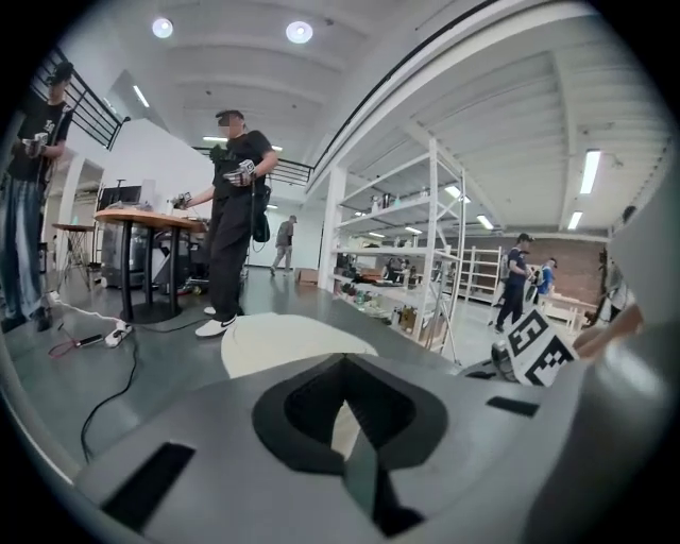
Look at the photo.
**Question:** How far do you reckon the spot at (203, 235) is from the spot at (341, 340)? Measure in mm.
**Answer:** 2864 millimetres

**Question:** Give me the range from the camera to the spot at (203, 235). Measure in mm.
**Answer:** 2019 millimetres

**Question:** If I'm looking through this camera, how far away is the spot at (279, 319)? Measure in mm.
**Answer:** 358 millimetres

